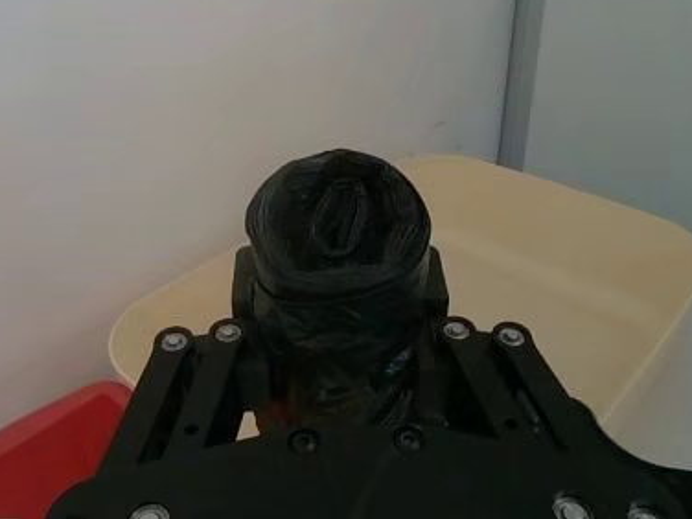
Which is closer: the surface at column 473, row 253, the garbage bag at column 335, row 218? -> The garbage bag at column 335, row 218
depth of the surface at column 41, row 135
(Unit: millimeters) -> 400 millimeters
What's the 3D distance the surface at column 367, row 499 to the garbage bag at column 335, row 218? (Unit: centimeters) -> 6.6 centimeters
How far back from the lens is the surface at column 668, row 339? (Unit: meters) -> 0.451 meters
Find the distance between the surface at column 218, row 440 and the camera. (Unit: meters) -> 0.136 meters
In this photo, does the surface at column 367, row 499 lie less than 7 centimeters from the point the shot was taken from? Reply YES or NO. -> NO
